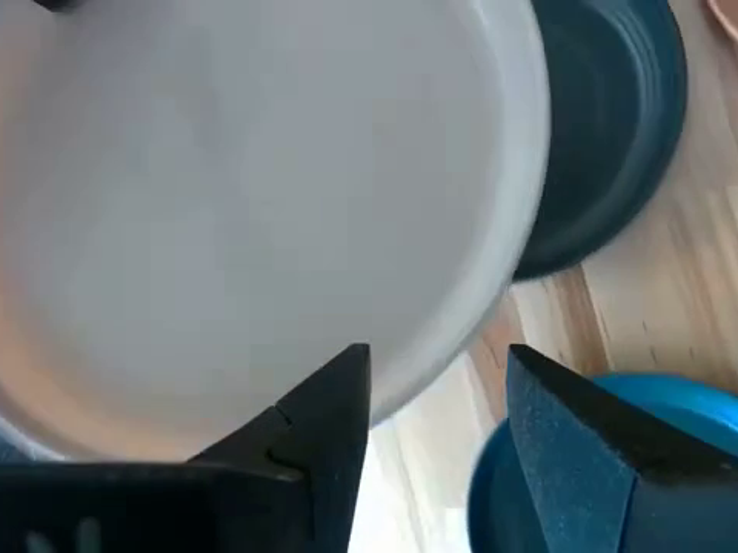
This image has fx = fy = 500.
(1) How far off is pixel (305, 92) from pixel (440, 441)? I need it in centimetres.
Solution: About 25.7 centimetres.
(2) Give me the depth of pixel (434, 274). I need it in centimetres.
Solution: I'd say 16.4 centimetres.
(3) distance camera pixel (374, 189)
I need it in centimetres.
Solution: It's 16.9 centimetres away.
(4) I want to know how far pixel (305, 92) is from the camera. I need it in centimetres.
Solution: Around 16.9 centimetres.
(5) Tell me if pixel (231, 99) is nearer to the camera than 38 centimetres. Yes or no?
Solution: Yes
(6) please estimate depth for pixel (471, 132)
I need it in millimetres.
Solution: That's 159 millimetres.
